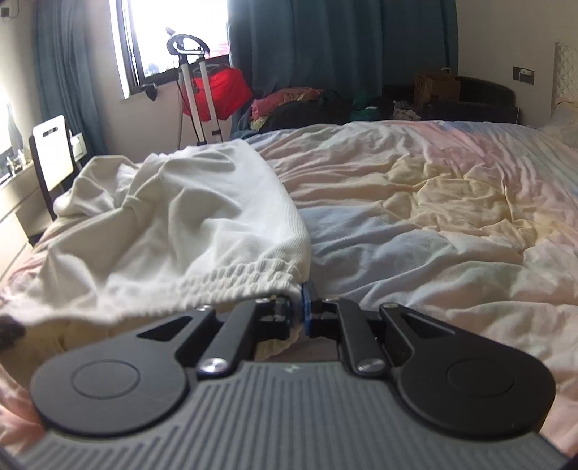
Input: Looking at this photo, would you say the surface at [359, 42] is nearer to the camera than the surface at [139, 151]?
A: Yes B: No
Output: A: Yes
Input: I'm trying to figure out if the surface at [468, 34] or the surface at [116, 88] is closer to the camera. Which?
A: the surface at [468, 34] B: the surface at [116, 88]
Output: A: the surface at [468, 34]
Input: Please tell me the depth of the surface at [362, 213] as seen from the camera.
A: 1.2 feet B: 2.1 feet
Output: A: 1.2 feet
Input: Which is further off, the surface at [118, 116] or the surface at [422, 123]?
A: the surface at [118, 116] B: the surface at [422, 123]
Output: A: the surface at [118, 116]
Input: What distance separates the surface at [116, 88] from the surface at [468, 34]?
A: 17.5 feet B: 8.3 feet C: 3.9 feet D: 36.9 feet
Output: B: 8.3 feet
